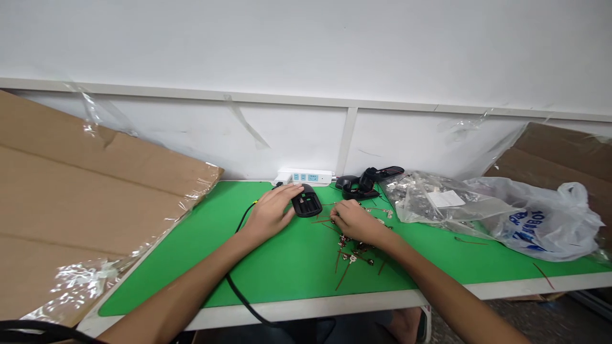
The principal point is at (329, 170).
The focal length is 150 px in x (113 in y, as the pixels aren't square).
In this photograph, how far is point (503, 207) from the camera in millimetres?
357

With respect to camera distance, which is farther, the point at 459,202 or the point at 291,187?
the point at 459,202

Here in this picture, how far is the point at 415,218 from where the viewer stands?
0.39 metres

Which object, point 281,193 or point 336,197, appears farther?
point 336,197

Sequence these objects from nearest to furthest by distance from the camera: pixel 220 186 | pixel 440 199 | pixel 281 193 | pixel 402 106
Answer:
pixel 281 193 < pixel 402 106 < pixel 440 199 < pixel 220 186

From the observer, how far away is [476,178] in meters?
0.56

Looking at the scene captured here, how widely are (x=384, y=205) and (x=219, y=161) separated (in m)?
0.55

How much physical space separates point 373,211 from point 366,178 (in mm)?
141

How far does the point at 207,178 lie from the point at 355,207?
395 mm

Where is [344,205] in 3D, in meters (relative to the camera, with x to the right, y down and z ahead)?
(0.036, 0.111, 0.366)

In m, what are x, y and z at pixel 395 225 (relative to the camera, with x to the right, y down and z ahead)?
(0.176, 0.194, 0.403)

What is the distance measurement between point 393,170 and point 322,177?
24.2 centimetres

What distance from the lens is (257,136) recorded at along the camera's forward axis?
1.393ft

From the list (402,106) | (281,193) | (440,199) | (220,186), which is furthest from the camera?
(220,186)

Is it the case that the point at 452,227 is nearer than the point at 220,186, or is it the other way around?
the point at 452,227

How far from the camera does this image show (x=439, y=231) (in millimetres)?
393

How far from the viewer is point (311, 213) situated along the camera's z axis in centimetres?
29.4

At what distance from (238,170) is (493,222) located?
0.79 m

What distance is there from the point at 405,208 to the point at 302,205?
286 millimetres

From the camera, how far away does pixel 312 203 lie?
0.33 metres

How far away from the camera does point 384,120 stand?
42.4 cm

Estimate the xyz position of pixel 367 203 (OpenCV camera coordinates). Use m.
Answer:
(0.115, 0.130, 0.455)

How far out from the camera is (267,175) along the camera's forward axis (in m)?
0.55
